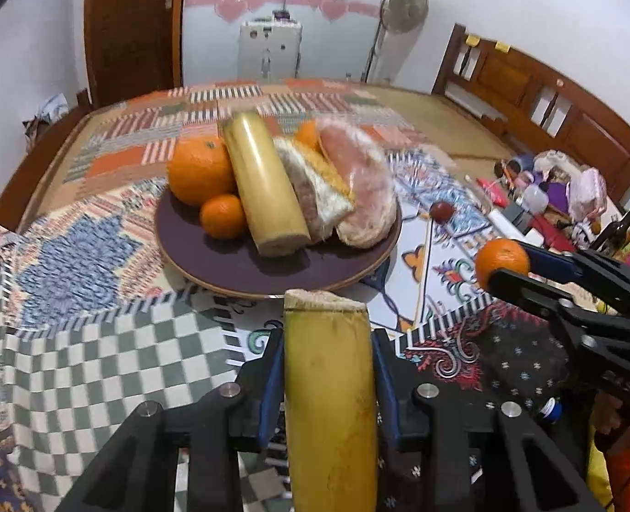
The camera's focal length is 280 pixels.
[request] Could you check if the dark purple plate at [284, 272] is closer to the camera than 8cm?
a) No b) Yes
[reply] a
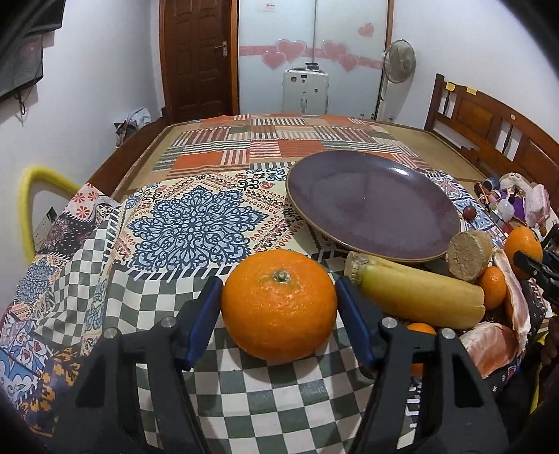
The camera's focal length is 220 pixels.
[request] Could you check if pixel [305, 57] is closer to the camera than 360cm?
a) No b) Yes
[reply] b
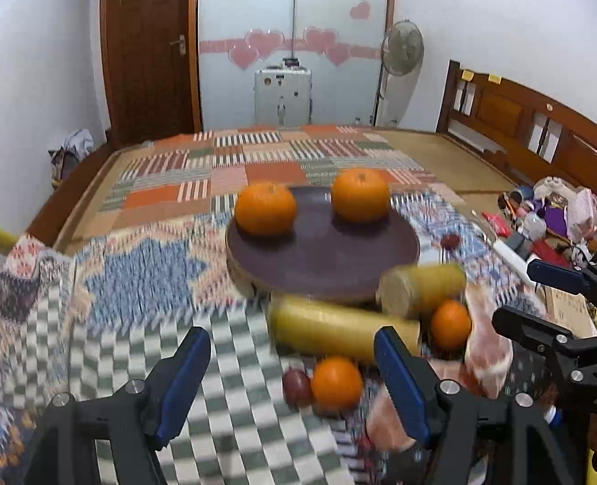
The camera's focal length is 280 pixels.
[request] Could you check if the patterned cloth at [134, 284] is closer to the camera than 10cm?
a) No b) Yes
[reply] a
